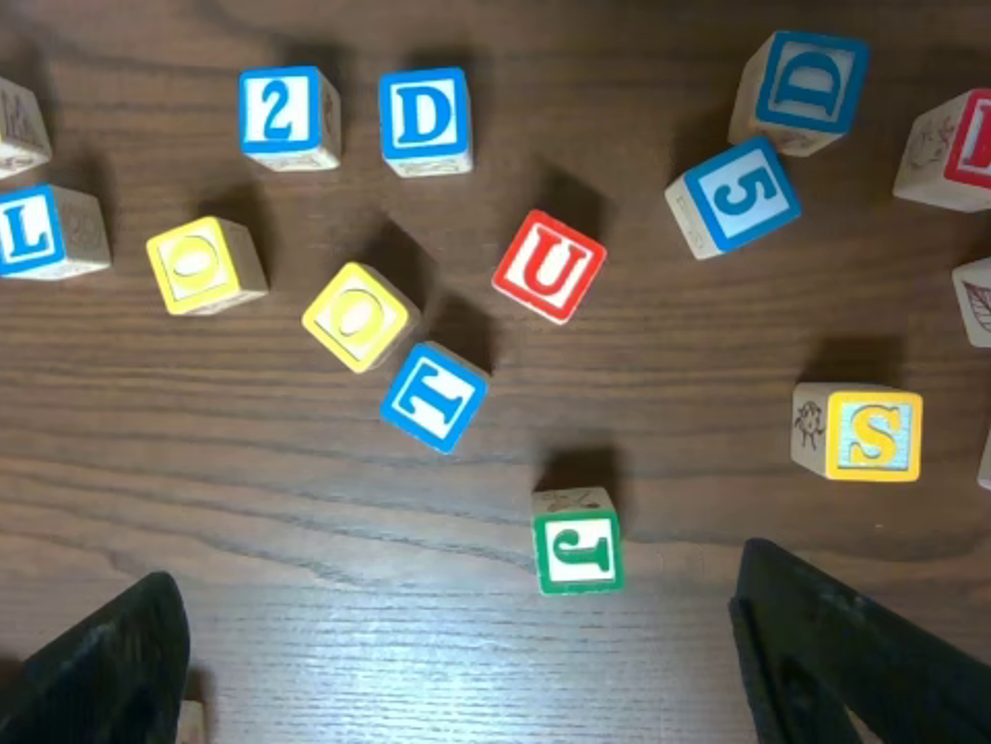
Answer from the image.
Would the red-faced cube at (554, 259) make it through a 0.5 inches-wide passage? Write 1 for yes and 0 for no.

0

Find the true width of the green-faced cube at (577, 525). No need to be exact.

1 inch.

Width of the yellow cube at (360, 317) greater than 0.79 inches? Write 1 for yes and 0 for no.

1

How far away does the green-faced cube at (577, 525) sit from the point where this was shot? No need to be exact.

9 inches.

